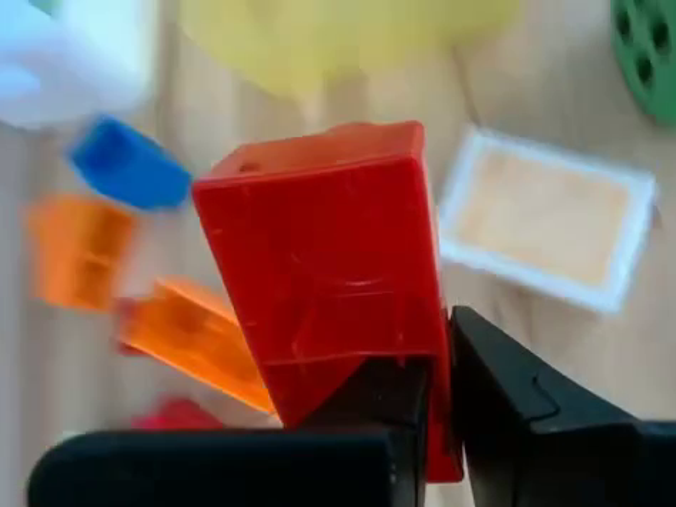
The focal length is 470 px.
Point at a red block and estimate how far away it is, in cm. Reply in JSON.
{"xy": [330, 244], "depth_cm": 7.0}
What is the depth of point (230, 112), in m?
0.30
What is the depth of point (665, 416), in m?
0.20
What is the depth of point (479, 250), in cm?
22.1
